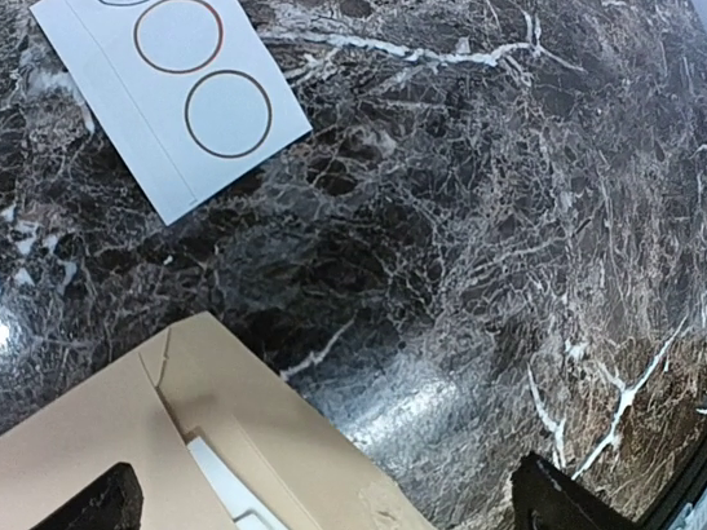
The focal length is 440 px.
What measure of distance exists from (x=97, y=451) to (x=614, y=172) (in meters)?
0.301

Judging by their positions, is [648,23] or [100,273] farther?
[648,23]

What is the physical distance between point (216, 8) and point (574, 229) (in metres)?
0.202

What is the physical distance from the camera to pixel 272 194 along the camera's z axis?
6.19 inches

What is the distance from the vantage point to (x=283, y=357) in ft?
0.510

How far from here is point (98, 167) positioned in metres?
0.133

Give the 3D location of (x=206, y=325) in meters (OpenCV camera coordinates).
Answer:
(-0.050, 0.021, 0.143)

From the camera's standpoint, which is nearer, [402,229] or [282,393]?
[282,393]

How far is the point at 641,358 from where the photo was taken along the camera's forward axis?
0.243 meters

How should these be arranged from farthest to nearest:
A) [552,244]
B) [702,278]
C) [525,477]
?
[702,278]
[552,244]
[525,477]

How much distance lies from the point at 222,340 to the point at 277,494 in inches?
2.46

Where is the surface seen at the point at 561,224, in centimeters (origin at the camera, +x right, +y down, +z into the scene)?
(10.9, -2.1, 21.5)

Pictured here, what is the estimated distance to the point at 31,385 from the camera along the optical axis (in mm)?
119

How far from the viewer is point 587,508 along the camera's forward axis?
6.8 cm

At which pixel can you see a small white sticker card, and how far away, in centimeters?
(169, 73), 13.5 centimeters

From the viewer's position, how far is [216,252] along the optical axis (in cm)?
14.8

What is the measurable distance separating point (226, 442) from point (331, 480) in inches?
1.67

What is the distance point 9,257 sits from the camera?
119mm
